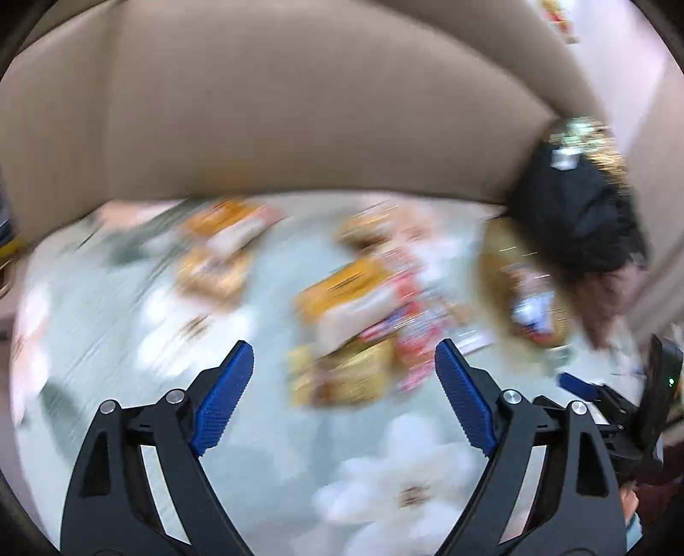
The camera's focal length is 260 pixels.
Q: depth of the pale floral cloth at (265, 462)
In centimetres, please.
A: 19.5
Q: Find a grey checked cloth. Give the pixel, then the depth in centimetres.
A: not in this picture
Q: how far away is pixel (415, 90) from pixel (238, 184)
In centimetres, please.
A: 30.3
